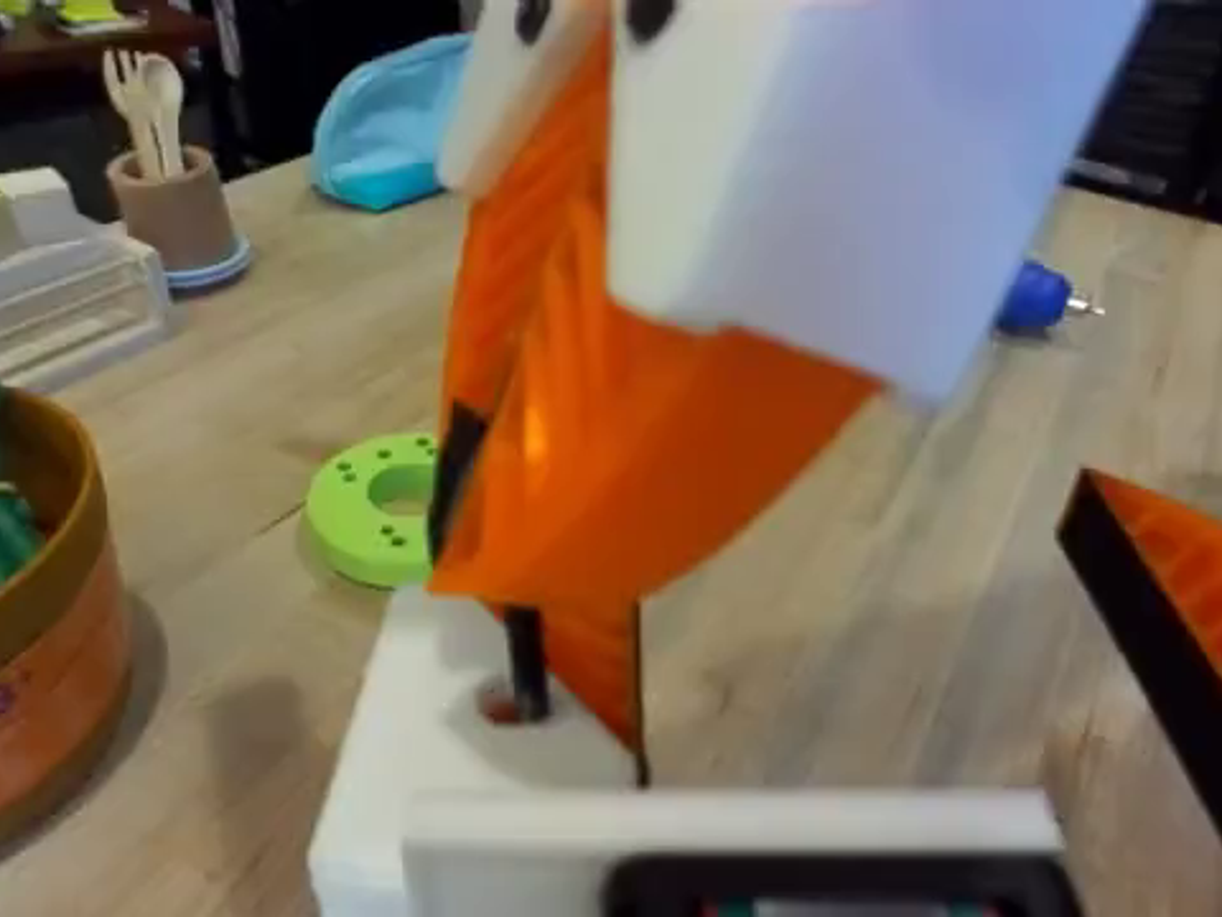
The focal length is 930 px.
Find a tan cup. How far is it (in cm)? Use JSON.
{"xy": [176, 207], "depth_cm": 53.3}
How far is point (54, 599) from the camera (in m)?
0.258
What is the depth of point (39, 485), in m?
0.322
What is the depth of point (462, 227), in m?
0.668
